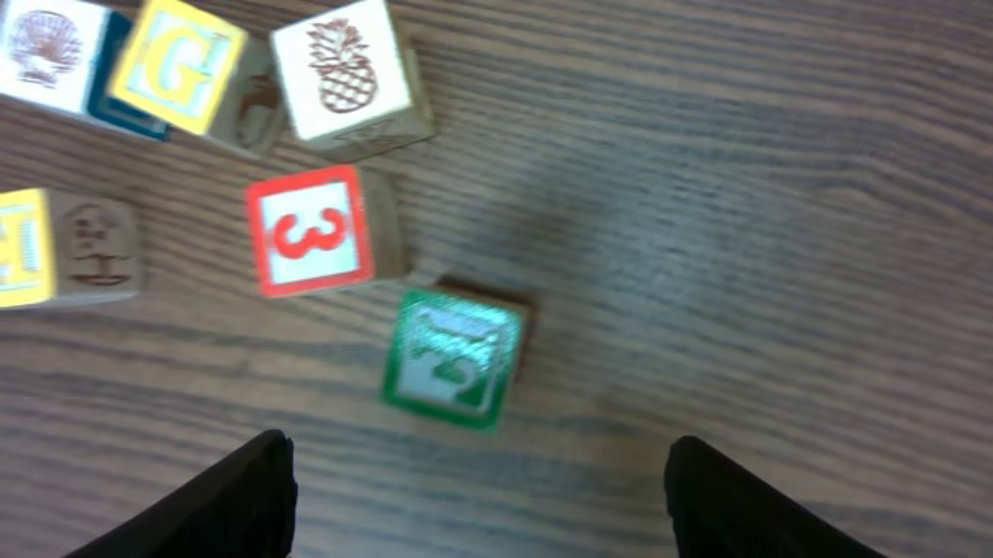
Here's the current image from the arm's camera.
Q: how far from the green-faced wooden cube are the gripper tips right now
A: Something like 1.4 inches.
